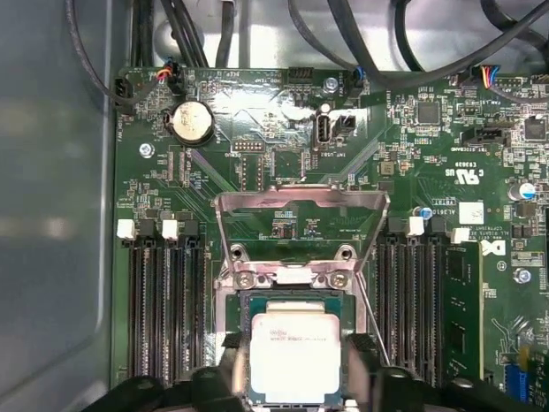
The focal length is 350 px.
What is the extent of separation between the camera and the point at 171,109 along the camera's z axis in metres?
0.176

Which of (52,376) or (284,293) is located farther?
(284,293)

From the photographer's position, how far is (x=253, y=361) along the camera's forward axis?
0.165 metres

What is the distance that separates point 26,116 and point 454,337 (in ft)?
0.650

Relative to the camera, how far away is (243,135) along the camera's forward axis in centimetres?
18.2

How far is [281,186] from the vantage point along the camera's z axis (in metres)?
0.180

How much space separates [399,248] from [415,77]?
87 mm

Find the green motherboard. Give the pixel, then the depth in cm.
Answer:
(259, 172), 18.2 cm

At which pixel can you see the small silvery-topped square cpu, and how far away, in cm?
(295, 354), 16.9 cm

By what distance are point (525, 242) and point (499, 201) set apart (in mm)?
26

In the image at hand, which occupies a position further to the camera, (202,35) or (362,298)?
(202,35)

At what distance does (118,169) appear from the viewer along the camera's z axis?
0.591 ft

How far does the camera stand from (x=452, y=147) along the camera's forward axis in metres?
0.184

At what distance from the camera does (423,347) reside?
0.175 meters

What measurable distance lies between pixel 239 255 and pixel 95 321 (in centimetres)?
7.5

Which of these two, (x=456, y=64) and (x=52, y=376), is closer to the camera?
(x=52, y=376)

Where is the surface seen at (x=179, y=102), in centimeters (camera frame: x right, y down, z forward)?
(-5.0, -5.4, 18.3)

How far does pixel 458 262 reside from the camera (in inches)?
6.37

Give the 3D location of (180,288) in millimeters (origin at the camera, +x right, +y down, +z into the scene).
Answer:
(-47, 41, 175)
